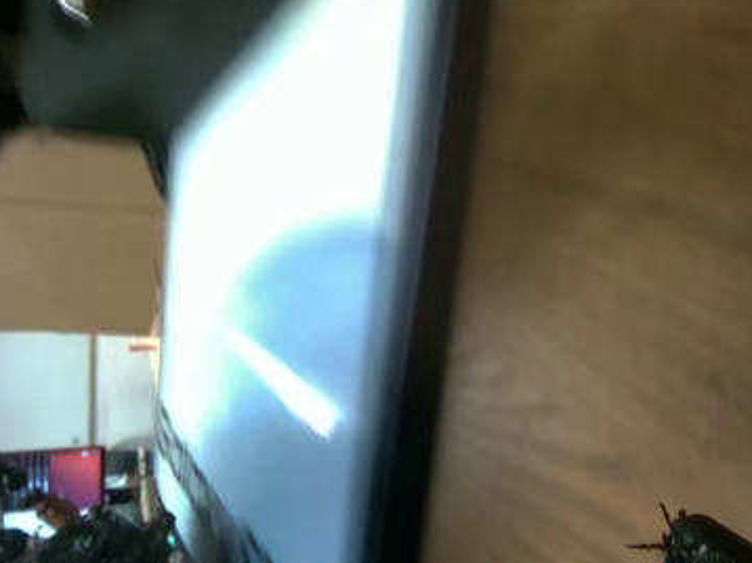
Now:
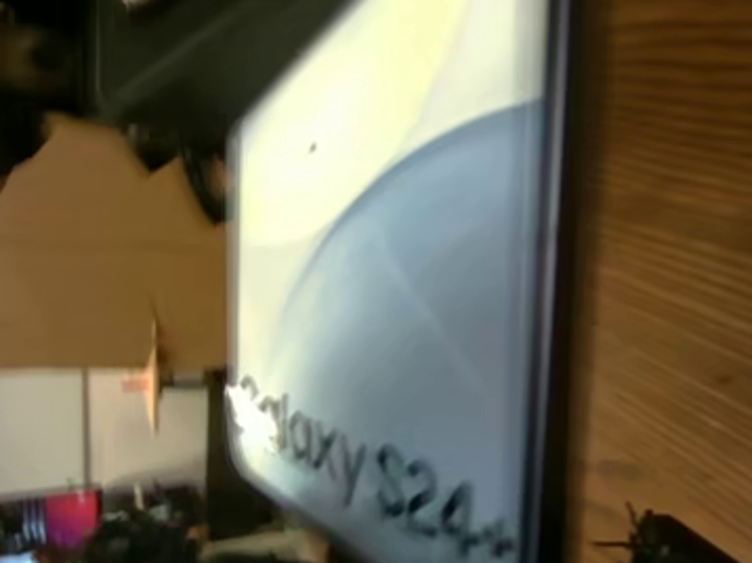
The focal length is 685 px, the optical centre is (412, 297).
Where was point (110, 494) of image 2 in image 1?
[114, 456]
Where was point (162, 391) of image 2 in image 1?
hidden
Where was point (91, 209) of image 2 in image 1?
[99, 173]
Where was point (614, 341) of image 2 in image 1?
[608, 334]
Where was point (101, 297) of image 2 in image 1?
[107, 261]
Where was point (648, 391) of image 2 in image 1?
[638, 387]
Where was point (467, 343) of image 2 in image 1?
moved
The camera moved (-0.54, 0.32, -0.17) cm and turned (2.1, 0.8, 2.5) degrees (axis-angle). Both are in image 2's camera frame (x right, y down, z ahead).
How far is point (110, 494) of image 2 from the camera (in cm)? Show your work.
Same point in image 1: (114, 456)
Lens distortion: small
With the camera's turn undone = (114, 456) rotated by (-2.1, -0.8, -2.5) degrees = (108, 497)
Shift in y = 497 − 494 = 3 px, too small to triangulate
Depth ≈ 302.4 cm
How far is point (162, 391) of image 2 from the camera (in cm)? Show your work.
Same point in image 1: hidden, so can't triangulate
Depth ≈ 367.5 cm
